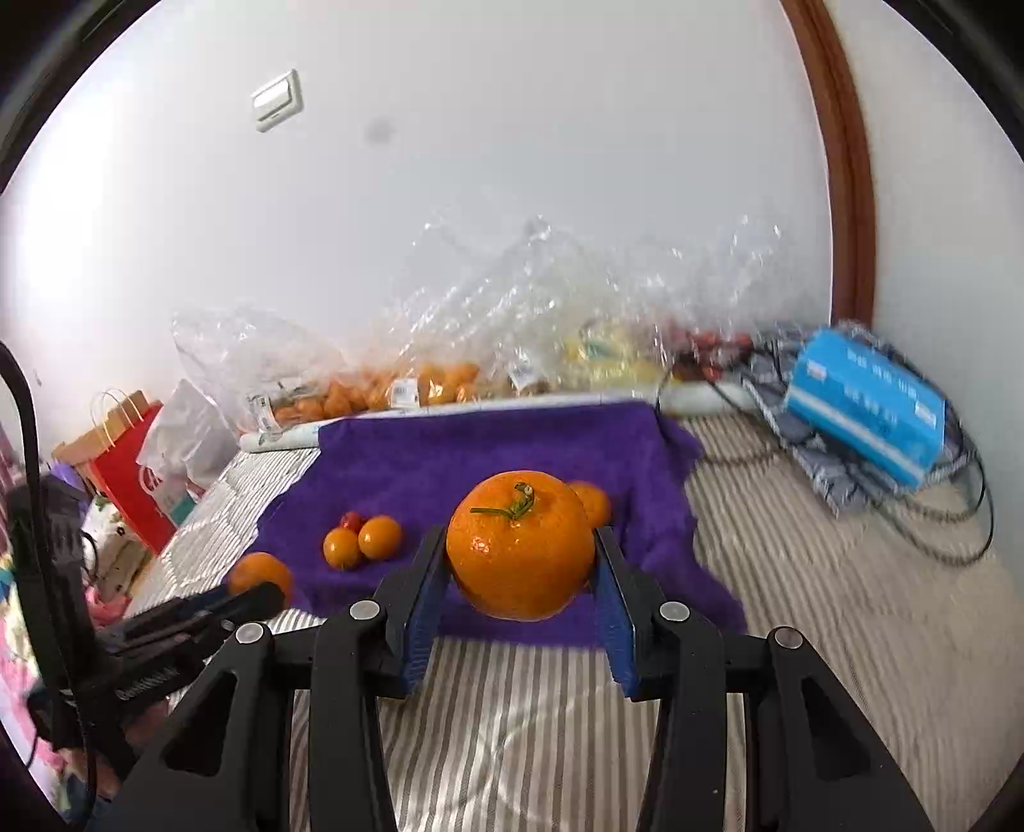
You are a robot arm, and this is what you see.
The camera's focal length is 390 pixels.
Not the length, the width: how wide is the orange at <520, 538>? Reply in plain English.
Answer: I'd put it at 40 mm.
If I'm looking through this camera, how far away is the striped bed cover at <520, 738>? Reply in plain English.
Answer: It's about 165 mm away.
